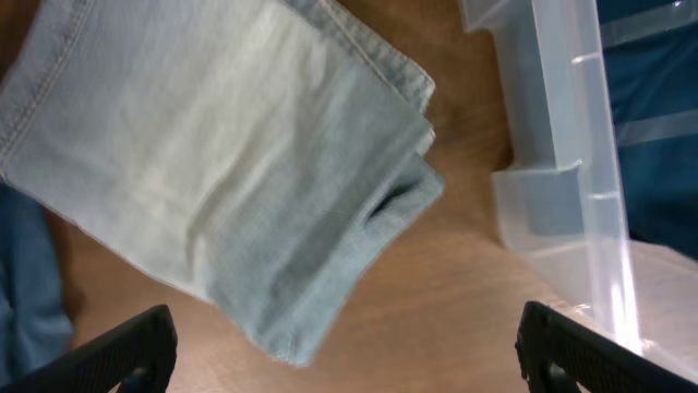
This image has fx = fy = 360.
The distance from the gripper fingertips to the denim seen at (214,132) is what? -> about 17.9 centimeters
Operator question: is the blue garment seen at (35,323) on the right of the gripper? -> no
How much reach is still needed along the approach axis to get level with the blue garment seen at (35,323)? -> about 11.2 centimeters
